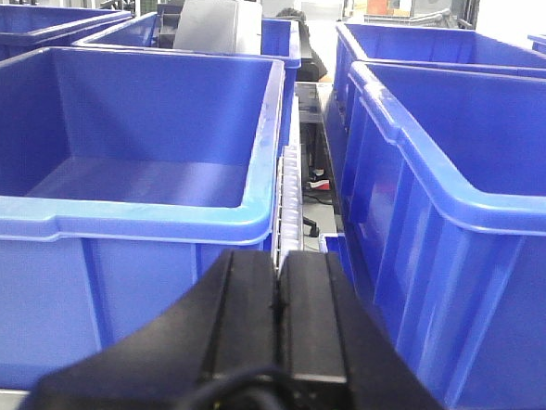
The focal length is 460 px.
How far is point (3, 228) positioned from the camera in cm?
25.3

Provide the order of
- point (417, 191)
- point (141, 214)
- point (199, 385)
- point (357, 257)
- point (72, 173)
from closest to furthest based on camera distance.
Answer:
point (199, 385)
point (141, 214)
point (417, 191)
point (357, 257)
point (72, 173)

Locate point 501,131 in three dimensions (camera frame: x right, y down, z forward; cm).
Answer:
(29.4, -9.5, 59.5)

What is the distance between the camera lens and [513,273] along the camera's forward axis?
262 mm

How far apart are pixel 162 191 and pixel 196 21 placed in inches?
14.62

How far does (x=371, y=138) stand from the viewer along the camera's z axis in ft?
1.581

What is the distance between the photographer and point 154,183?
25.29 inches

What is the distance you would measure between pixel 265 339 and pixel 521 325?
255 mm

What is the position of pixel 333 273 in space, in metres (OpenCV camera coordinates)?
(0.014, 0.016, 0.106)

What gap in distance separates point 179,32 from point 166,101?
238mm

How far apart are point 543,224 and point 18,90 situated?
1.911 feet

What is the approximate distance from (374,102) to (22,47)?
0.490 m

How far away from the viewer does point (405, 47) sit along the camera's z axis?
1024 mm

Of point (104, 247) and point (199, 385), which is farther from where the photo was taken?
point (104, 247)

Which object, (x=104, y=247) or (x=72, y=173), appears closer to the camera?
(x=104, y=247)

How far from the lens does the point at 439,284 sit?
0.944ft

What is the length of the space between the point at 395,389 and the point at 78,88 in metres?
0.690

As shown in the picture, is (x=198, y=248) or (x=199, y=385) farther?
(x=198, y=248)

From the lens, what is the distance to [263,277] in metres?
0.103

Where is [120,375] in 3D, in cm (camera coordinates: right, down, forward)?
(-2.1, 2.3, 6.3)

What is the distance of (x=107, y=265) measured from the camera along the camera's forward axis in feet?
0.905

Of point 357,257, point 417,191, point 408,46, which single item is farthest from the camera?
point 408,46

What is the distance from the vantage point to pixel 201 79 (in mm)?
645
